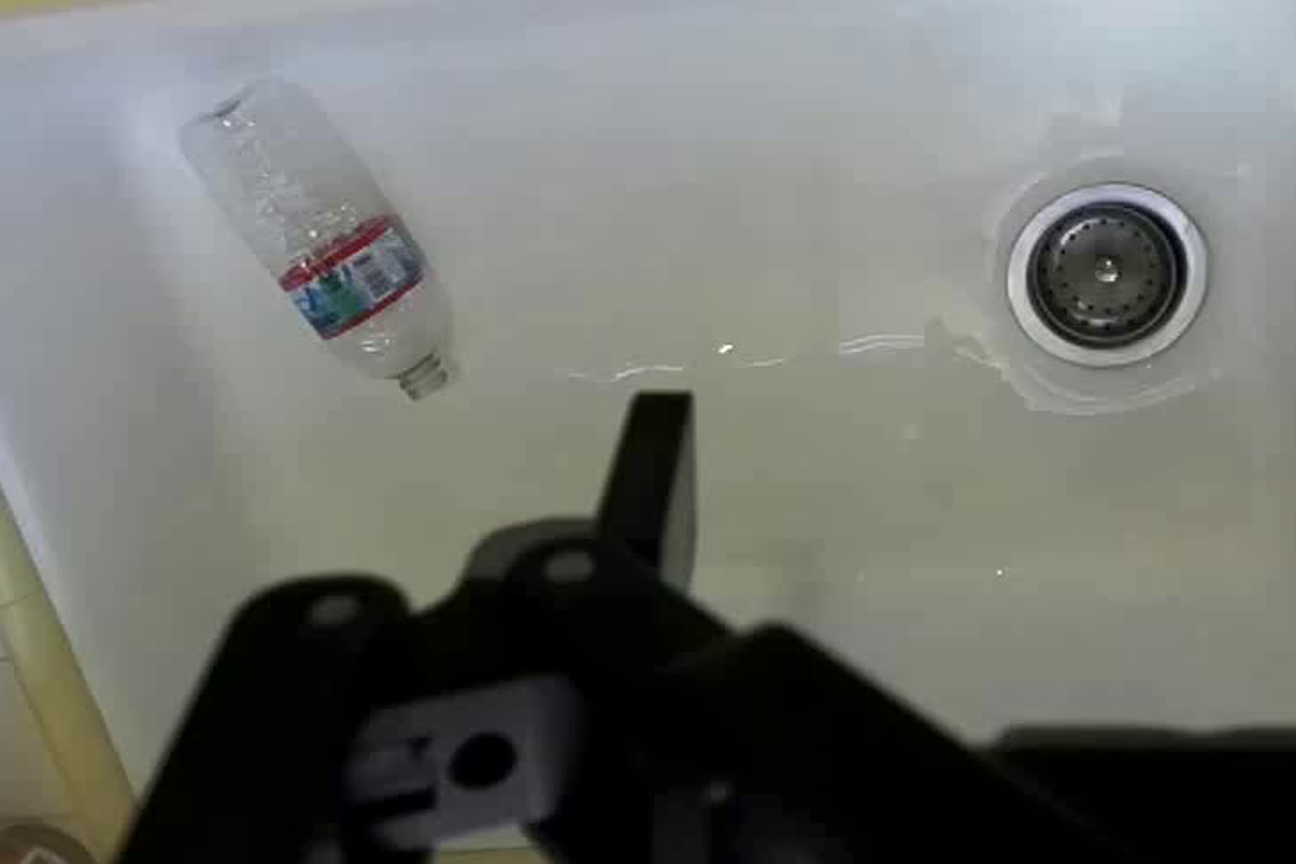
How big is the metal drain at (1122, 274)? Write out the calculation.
Physical size: about 10.7 cm
Opposite edges: (1007, 274), (1204, 274)
Size in pixels = 1204 - 1007 = 197 px
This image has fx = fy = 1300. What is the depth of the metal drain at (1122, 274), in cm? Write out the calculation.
Depth = focal length * physical size / size in pixels = 1300 * 10.7 / 197 = 70.6 cm
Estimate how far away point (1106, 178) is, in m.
0.690
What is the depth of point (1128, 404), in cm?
74.3
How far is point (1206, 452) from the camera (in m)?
0.750
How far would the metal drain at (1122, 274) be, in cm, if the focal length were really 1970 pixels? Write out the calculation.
Depth = focal length * physical size / size in pixels = 1970 * 10.7 / 197 = 107.0 cm
